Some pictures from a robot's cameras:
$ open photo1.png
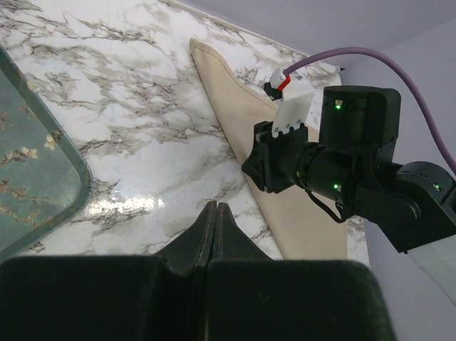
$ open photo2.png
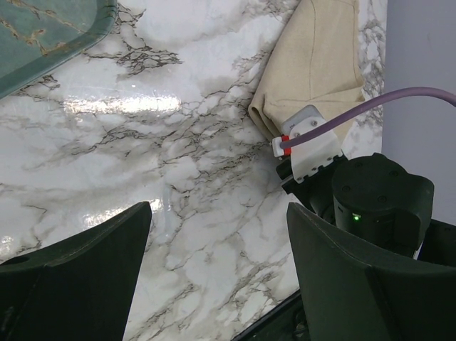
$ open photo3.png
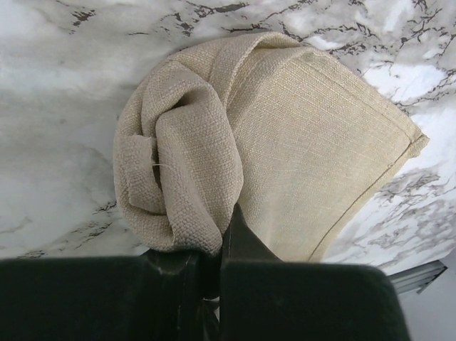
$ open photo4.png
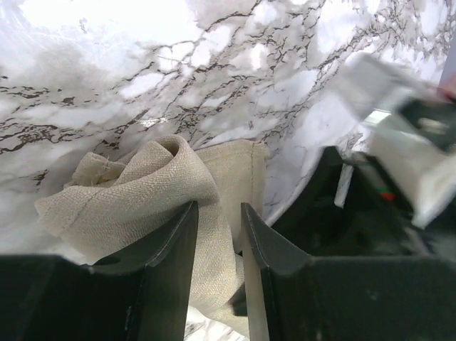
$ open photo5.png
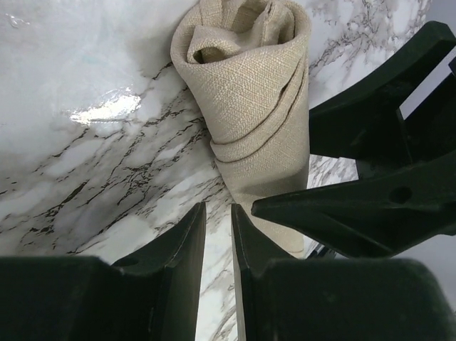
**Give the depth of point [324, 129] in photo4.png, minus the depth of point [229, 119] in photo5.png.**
15.0 centimeters

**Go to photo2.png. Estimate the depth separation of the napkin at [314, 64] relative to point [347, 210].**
about 22.5 centimeters

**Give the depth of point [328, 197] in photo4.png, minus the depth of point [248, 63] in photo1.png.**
-35.4 centimeters

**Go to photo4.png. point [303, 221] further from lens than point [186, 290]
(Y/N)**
Y

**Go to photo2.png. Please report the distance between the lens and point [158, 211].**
about 29.9 centimeters

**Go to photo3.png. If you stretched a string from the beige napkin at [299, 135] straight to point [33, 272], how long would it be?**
about 15.0 centimeters

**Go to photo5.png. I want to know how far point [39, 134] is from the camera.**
about 10.1 centimeters

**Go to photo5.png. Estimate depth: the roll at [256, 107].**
about 12.3 centimeters

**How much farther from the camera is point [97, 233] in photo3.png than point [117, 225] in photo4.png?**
2.3 centimeters

